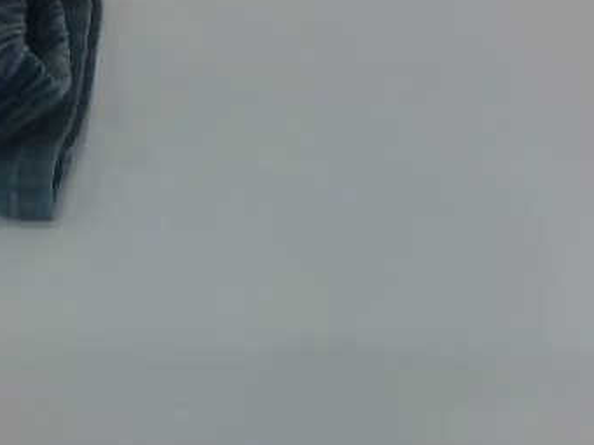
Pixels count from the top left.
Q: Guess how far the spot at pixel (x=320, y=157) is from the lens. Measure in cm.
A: It's 53.4cm away.
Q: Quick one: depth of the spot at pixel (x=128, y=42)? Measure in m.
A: Depth: 0.577m.
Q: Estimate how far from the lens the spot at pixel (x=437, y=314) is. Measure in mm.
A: Somewhere near 481mm.
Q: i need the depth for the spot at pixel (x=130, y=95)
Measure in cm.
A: 55.4cm.
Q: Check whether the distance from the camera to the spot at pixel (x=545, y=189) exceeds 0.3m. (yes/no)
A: Yes
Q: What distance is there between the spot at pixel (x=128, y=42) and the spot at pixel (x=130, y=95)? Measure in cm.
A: Estimated: 3.8cm.
